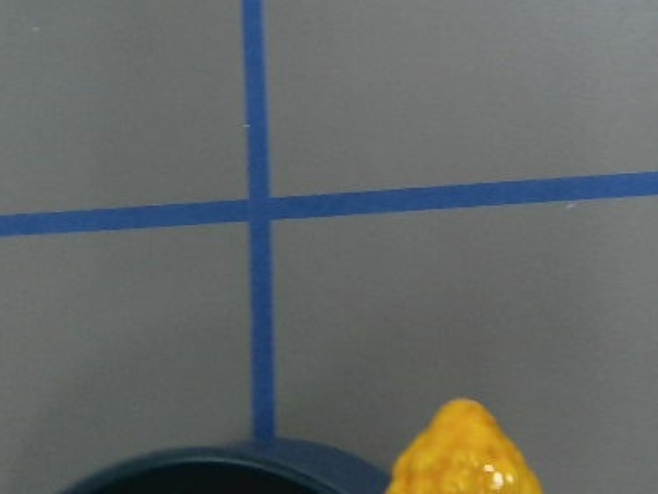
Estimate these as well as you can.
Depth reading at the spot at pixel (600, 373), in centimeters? It's 29.6 centimeters away.
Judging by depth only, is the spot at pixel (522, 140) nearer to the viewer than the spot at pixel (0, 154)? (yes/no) Yes
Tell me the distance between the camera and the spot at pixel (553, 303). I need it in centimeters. It's roughly 30.3 centimeters from the lens.
